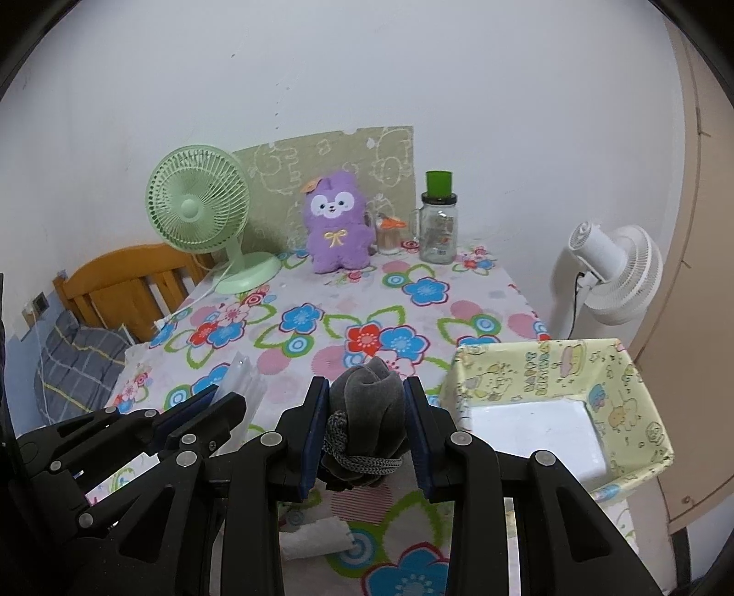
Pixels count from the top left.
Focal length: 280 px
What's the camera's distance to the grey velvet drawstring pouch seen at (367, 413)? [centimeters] The grey velvet drawstring pouch seen at (367, 413) sits about 10 centimeters away.
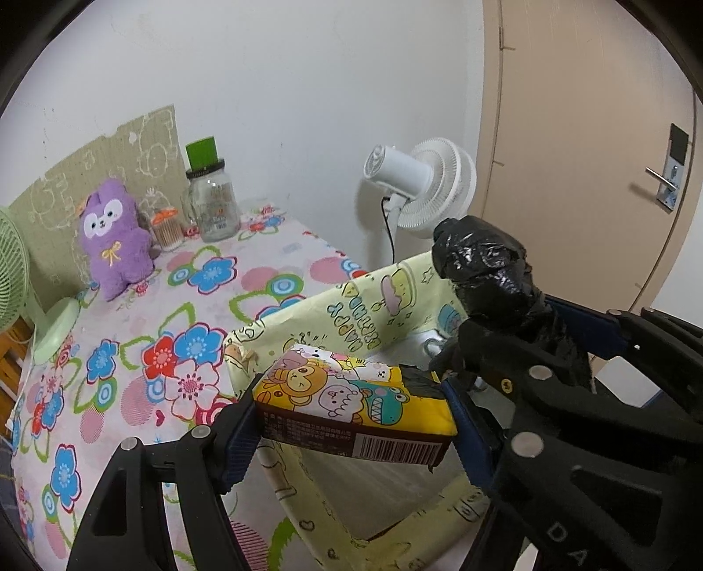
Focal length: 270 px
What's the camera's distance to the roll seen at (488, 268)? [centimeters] The roll seen at (488, 268) sits about 9 centimeters away.
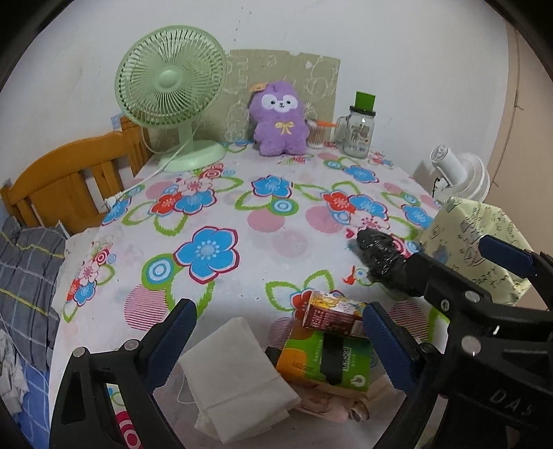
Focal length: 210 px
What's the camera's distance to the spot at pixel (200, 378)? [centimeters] The spot at pixel (200, 378) sits about 13 centimeters away.
